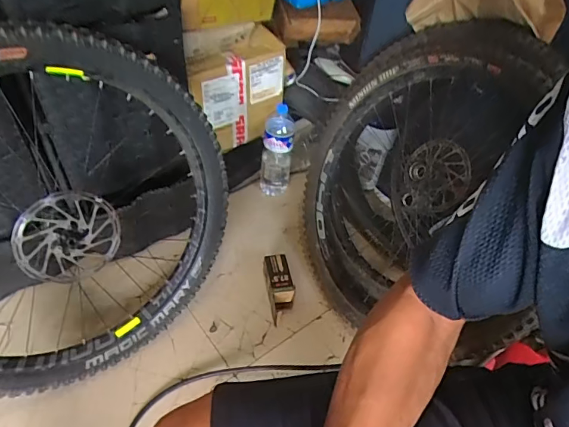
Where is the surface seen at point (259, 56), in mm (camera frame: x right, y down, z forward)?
(-63, -392, 1089)

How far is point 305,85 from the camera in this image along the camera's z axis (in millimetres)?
1221

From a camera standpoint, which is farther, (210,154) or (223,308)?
(223,308)

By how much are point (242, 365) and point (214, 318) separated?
14.1 cm

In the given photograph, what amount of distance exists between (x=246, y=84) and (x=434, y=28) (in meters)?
0.474

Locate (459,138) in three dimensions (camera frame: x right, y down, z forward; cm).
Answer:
(37.7, -16.3, 94.0)

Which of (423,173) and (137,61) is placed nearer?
(137,61)

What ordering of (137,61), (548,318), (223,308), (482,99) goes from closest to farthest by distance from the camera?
(548,318) → (137,61) → (482,99) → (223,308)

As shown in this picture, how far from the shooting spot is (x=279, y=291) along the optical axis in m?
1.066

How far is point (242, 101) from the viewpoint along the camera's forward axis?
116.4cm

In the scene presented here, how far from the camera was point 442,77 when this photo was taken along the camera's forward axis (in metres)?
0.945

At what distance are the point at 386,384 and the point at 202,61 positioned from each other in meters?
0.916

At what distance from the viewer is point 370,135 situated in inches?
50.08

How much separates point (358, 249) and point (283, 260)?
20.2 centimetres

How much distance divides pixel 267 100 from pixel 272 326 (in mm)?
613

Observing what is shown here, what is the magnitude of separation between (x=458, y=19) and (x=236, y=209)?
753 millimetres

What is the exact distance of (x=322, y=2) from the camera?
105.0cm

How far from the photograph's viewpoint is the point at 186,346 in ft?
3.314

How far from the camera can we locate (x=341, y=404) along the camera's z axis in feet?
1.205

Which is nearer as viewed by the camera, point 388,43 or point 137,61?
point 137,61

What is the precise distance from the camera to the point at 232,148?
1.286 m

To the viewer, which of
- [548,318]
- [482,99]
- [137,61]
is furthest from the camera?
[482,99]

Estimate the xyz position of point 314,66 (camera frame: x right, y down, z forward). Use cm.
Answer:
(8.4, -41.5, 122.9)
